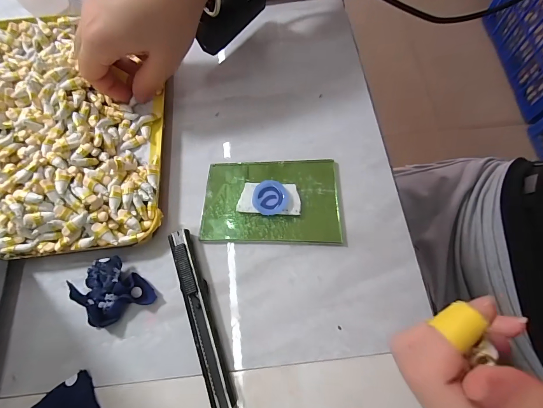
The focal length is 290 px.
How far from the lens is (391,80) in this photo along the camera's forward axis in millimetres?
1015

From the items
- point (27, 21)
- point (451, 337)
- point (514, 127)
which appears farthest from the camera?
point (514, 127)

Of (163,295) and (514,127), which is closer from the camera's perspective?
(163,295)

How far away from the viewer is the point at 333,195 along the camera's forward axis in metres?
0.223

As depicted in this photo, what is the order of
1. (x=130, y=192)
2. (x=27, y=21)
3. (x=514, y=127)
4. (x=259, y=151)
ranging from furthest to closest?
(x=514, y=127)
(x=27, y=21)
(x=259, y=151)
(x=130, y=192)

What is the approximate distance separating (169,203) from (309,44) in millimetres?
204

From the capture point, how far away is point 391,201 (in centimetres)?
22.5

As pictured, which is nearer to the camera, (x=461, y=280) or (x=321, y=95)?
(x=321, y=95)

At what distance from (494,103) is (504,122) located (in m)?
0.085

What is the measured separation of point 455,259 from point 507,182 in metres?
0.126

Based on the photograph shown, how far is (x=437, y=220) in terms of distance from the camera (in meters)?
0.375

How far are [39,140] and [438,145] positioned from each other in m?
1.259

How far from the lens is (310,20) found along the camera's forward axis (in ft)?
0.973

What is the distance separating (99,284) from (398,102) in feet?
3.732

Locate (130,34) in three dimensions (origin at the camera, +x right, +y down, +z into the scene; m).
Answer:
(-0.095, -0.114, 0.195)

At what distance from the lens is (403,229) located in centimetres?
21.8

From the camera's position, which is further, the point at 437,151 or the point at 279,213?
the point at 437,151

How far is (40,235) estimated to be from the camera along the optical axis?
0.680ft

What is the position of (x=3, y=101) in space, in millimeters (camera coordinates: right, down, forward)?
(-232, -89, 251)

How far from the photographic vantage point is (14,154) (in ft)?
0.762

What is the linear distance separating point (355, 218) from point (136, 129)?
196 mm

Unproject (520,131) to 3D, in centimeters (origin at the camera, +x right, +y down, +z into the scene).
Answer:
(91.8, -26.9, 106.8)

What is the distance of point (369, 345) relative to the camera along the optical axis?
190 mm
